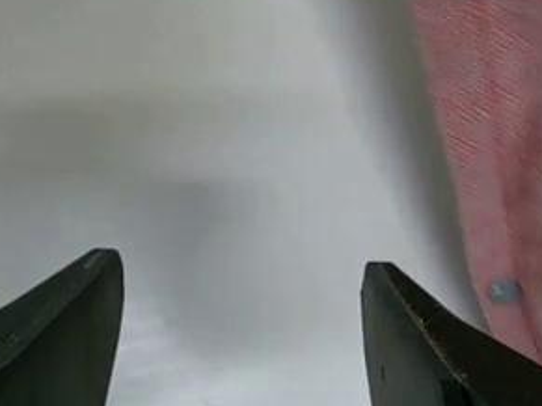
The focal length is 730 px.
### how far away is the spot at pixel <200, 120> from the camera in this shot
[a] 212 millimetres
[b] 129 millimetres
[a] 212 millimetres

### The spot at pixel <254, 8> from the spot at pixel <345, 241>, distance?
[a] 25 millimetres
[b] 161 millimetres
[c] 46 millimetres
[d] 86 millimetres
[d] 86 millimetres

### Has the spot at pixel <254, 8> got more than 86 millimetres of space between it and the camera?
[a] No
[b] Yes
[b] Yes

### Can you tell how far the spot at pixel <19, 278> is from the camera?
[a] 194 millimetres
[b] 119 millimetres
[a] 194 millimetres

### distance from camera to the spot at pixel <345, 241>?
[a] 148 millimetres
[b] 432 millimetres
[c] 253 millimetres
[c] 253 millimetres

### If I'm looking through this camera, how far away is the spot at pixel <392, 187>?
[a] 259 millimetres
[b] 441 millimetres
[a] 259 millimetres

### Need the farther of the spot at pixel <239, 146> and the spot at pixel <17, 149> from the camera.
[a] the spot at pixel <239, 146>
[b] the spot at pixel <17, 149>
[a] the spot at pixel <239, 146>

### What's the length of the vector from the spot at pixel <19, 278> to the spot at pixel <392, 187>?
[a] 130 millimetres
[b] 39 millimetres
[c] 71 millimetres
[a] 130 millimetres

